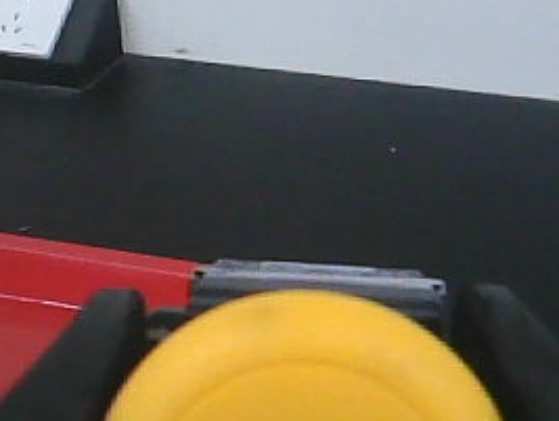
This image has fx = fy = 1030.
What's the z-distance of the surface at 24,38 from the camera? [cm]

91.0 centimeters.

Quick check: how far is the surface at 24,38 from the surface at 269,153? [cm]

26.4 centimeters.

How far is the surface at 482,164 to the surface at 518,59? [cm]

14.1 centimeters.

